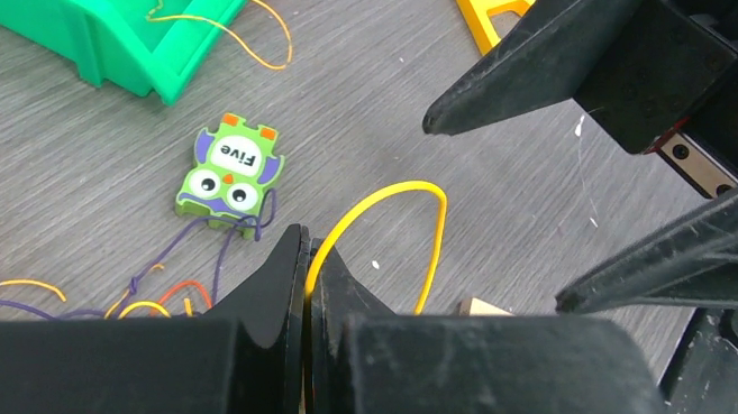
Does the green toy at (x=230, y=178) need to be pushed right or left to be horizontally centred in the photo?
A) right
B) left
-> A
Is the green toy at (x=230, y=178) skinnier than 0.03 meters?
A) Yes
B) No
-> B
